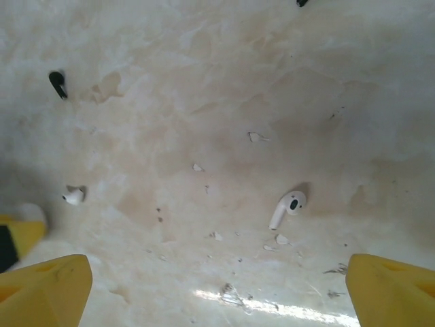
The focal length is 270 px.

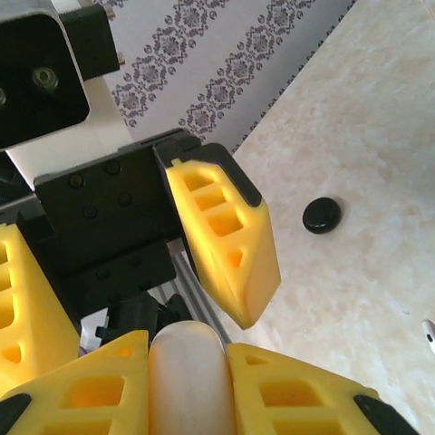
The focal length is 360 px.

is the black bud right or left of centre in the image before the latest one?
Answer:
left
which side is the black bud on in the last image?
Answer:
right
